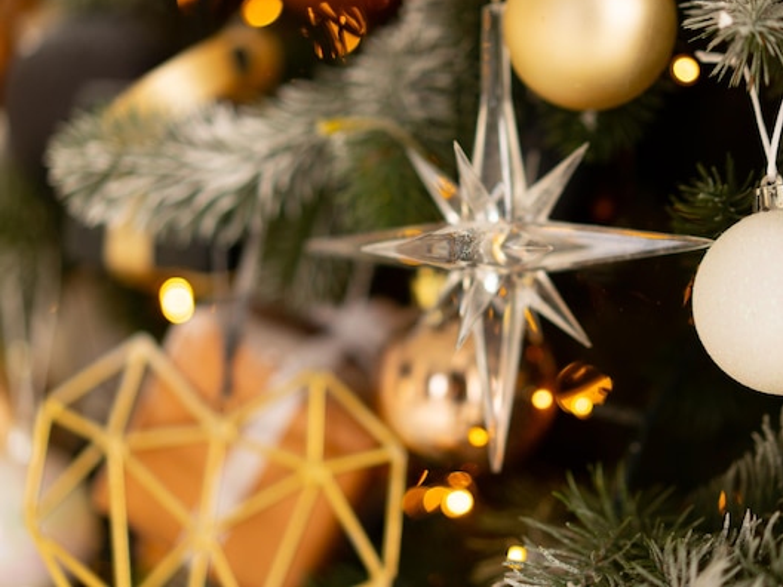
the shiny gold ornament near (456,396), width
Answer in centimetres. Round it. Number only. 6
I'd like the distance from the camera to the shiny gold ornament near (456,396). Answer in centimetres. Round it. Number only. 45
